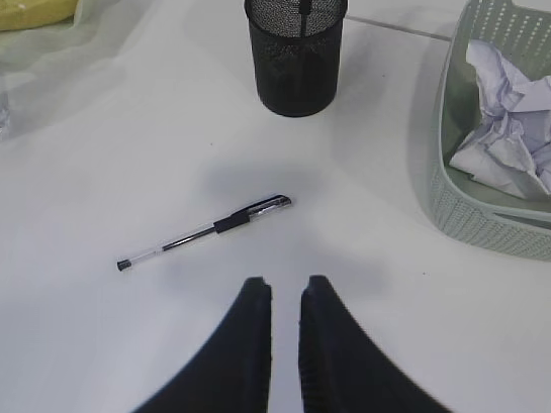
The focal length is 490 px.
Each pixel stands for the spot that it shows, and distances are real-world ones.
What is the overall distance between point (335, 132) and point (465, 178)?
0.396 feet

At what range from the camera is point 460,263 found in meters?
0.394

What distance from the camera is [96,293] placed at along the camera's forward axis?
1.330 feet

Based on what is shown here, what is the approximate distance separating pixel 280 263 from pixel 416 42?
0.879 ft

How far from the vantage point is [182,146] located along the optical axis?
1.508 ft

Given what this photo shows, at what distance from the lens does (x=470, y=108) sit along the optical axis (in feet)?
1.482

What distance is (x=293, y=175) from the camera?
1.440 ft

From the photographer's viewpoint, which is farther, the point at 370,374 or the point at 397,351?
the point at 397,351

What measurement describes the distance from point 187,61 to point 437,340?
35.1cm

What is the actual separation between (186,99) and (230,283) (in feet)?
0.630

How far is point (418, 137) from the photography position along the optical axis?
17.58 inches

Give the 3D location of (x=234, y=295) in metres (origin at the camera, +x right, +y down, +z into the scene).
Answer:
(-0.033, 0.070, 0.396)

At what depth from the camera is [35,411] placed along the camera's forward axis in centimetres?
37.1

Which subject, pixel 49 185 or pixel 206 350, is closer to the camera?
pixel 206 350

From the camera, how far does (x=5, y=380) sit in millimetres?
382

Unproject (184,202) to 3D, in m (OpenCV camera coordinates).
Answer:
(-0.079, -0.004, 0.435)

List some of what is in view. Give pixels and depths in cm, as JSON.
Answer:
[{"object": "loose pen", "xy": [205, 230], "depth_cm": 42.0}]
